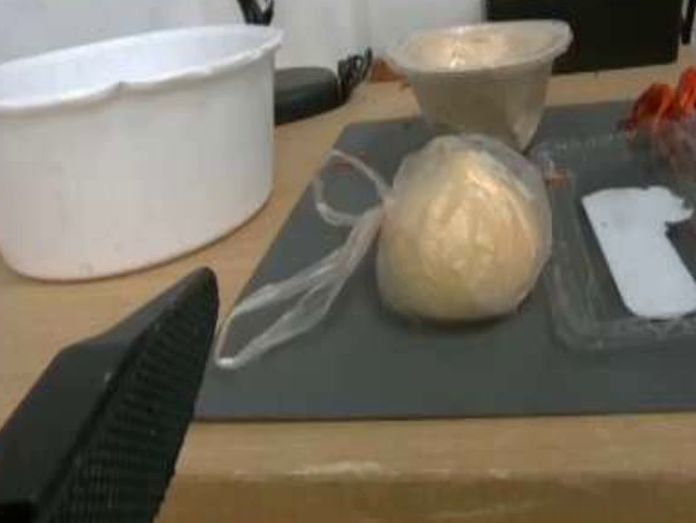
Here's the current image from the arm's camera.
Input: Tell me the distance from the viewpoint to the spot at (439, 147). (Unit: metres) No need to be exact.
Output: approx. 0.29 m
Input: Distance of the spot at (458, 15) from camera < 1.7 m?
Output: yep
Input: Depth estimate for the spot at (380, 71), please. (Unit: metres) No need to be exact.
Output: approx. 0.77 m
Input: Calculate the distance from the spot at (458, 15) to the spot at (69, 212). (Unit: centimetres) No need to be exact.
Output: approx. 54 cm
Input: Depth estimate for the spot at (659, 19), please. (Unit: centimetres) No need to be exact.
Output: approx. 65 cm
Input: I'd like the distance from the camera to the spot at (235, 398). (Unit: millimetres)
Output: approx. 259 mm
